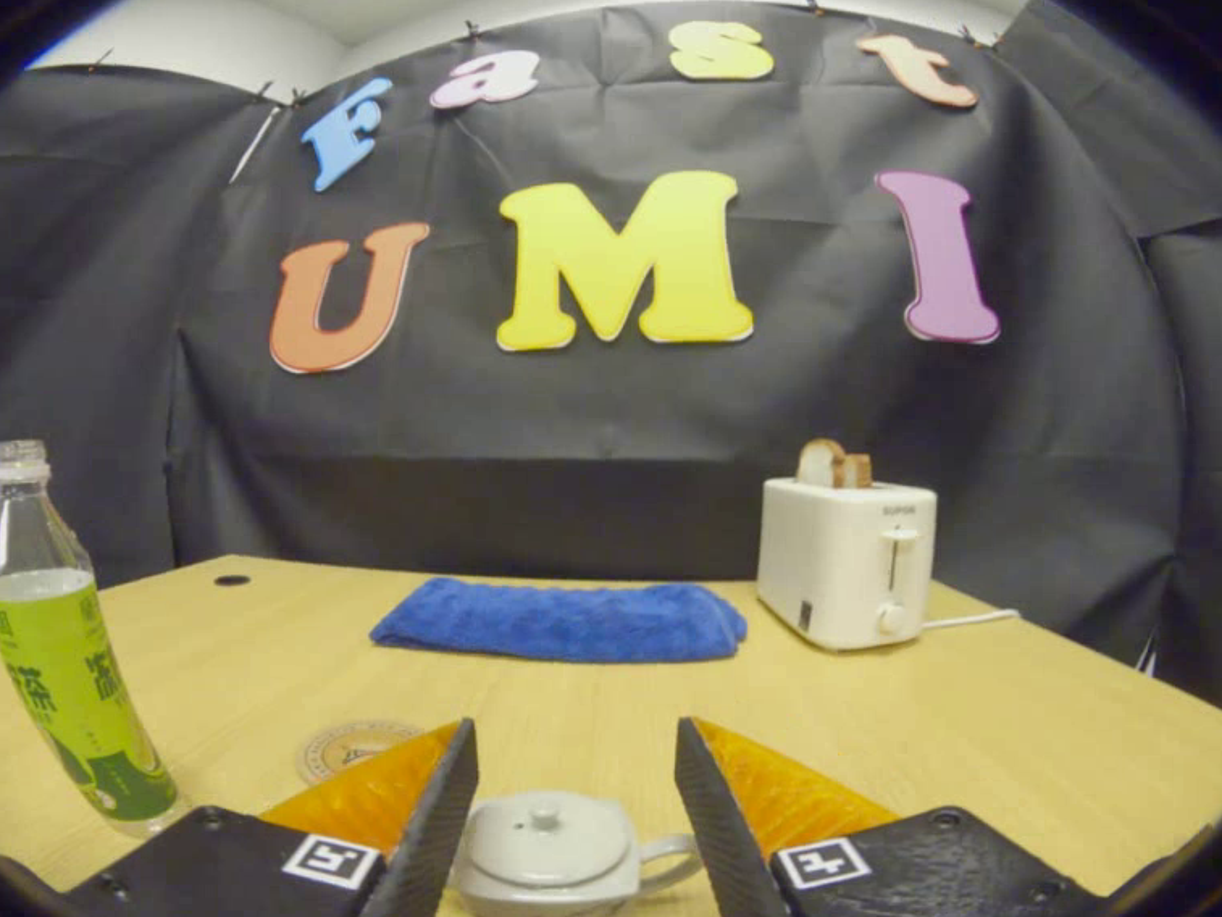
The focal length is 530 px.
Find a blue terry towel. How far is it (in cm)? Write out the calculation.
Pixel: (662, 623)
Edges: (388, 616), (746, 626)
Size in the image = √((746 - 388)² + (626 - 616)²) = 358 px
True size ≈ 36.7 cm
Depth = focal length × true size / size in the image = 530 × 36.7 / 358 = 54.3 cm
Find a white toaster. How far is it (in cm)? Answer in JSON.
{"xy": [848, 538], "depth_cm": 43.8}
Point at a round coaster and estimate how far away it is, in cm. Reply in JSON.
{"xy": [354, 740], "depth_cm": 29.0}
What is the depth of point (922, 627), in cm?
47.7
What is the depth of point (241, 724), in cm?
29.0
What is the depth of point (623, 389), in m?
0.709
